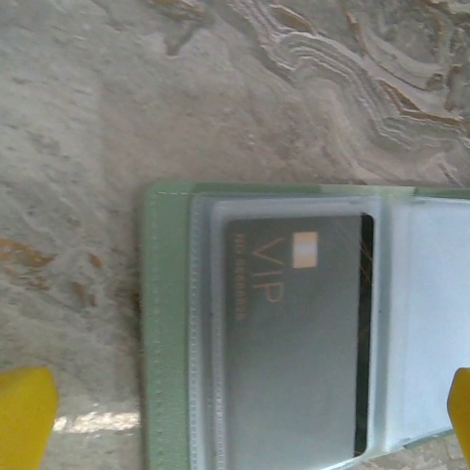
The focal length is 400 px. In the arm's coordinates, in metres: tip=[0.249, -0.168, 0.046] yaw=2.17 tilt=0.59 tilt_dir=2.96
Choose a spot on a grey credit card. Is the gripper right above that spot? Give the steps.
Grey credit card: at (297, 342)
Spot straight below the gripper: (216, 358)
Gap right in the image ≈ 0.026 m
Gap up in the image ≈ 0.001 m
Image right, in the arm's axes = (cos(yaw), sin(yaw)) = (cos(2.17), sin(2.17)) = (-0.564, 0.826)
Image up, in the arm's axes = (-sin(yaw), cos(yaw)) = (-0.826, -0.564)
Move = gap right * image right + gap up * image up = 0.026 * (-0.564, 0.826) + 0.001 * (-0.826, -0.564) = (-0.015, 0.021) m
Target = tip + move = (0.249, -0.168) + (-0.015, 0.021) = (0.234, -0.147) m
Length of the move = sqrt((-0.015)^2 + 0.021^2) = 0.026 m
Lined up (within 0.02 m)? 0.026 >= 0.02, so no
